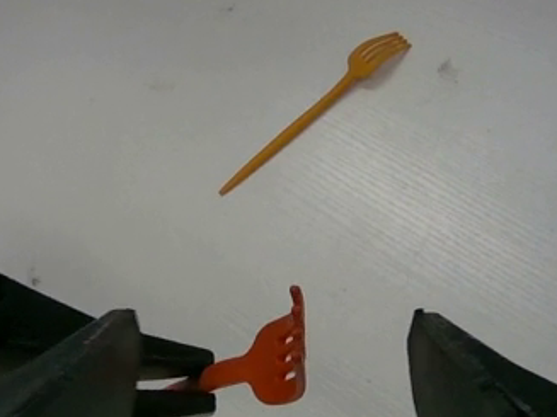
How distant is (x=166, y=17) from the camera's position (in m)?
0.581

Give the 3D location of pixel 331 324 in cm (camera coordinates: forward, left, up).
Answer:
(44.1, -3.5, -7.6)

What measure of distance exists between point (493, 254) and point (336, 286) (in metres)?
0.103

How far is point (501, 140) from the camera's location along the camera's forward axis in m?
0.446

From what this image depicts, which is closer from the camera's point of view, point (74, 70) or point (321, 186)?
point (321, 186)

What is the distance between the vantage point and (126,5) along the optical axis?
602 mm

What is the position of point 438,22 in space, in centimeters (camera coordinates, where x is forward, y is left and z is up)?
(49.1, -11.6, 13.4)

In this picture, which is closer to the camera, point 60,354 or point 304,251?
point 60,354

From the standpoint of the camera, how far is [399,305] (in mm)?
431

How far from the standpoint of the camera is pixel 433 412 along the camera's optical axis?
0.411 feet

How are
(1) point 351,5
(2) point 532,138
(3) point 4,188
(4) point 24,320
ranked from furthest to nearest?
1. (3) point 4,188
2. (1) point 351,5
3. (2) point 532,138
4. (4) point 24,320

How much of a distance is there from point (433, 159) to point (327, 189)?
7.5 centimetres

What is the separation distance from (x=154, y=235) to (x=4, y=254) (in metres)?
0.141

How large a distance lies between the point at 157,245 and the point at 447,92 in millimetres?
238

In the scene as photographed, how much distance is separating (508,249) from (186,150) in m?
0.250

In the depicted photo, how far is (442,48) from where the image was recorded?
48.3 cm

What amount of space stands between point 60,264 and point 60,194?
2.41 inches

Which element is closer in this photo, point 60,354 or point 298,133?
point 60,354

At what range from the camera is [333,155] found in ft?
1.586

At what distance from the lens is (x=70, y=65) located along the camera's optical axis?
1.971 ft

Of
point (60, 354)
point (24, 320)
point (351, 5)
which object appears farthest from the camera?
point (351, 5)

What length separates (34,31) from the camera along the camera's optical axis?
2.070ft

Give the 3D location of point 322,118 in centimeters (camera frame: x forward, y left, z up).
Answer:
(49.6, -3.2, 6.6)
